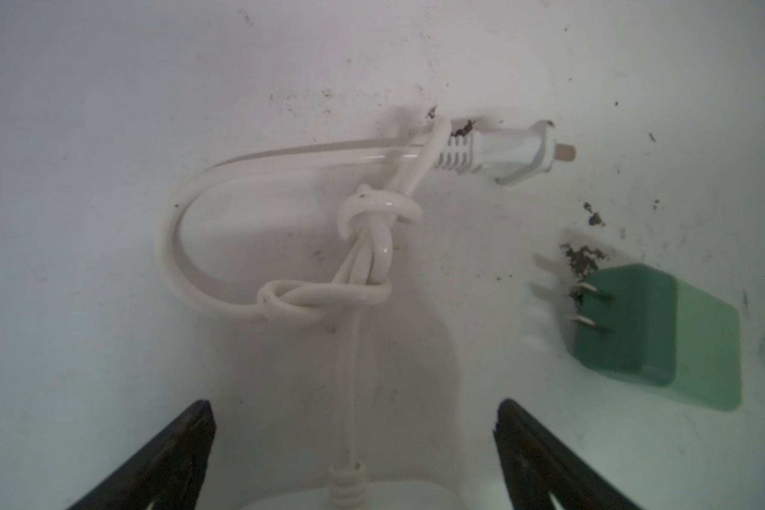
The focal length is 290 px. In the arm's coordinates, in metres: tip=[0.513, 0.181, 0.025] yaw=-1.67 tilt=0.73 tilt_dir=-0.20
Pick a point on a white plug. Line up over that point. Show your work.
White plug: at (515, 152)
Where the gripper would land: (349, 403)
Offset right in the picture ≈ 0.067 m
Offset up in the picture ≈ 0.091 m
Picture right, in the arm's axes = (cos(yaw), sin(yaw)) = (cos(-1.67), sin(-1.67)) = (-0.099, -0.995)
Picture up, in the arm's axes = (-sin(yaw), cos(yaw)) = (0.995, -0.099)
Move = offset right × picture right + offset up × picture up = 0.067 × (-0.099, -0.995) + 0.091 × (0.995, -0.099) = (0.084, -0.076) m
New position = tip + move = (0.513, 0.181) + (0.084, -0.076) = (0.597, 0.105) m
Length of the move = √(0.084² + (-0.076)²) = 0.113 m
Lined up before the move (within 0.02 m)? 0.113 ≥ 0.02, so no
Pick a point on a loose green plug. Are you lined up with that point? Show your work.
Loose green plug: at (664, 335)
Where the gripper would land: (349, 403)
Offset right in the picture ≈ 0.116 m
Offset up in the picture ≈ 0.023 m
Picture right, in the arm's axes = (cos(yaw), sin(yaw)) = (cos(-1.67), sin(-1.67)) = (-0.099, -0.995)
Picture up, in the arm's axes = (-sin(yaw), cos(yaw)) = (0.995, -0.099)
Move = offset right × picture right + offset up × picture up = 0.116 × (-0.099, -0.995) + 0.023 × (0.995, -0.099) = (0.011, -0.118) m
New position = tip + move = (0.513, 0.181) + (0.011, -0.118) = (0.524, 0.063) m
Length of the move = √(0.011² + (-0.118)²) = 0.119 m
Lined up (within 0.02 m)? 0.119 ≥ 0.02, so no
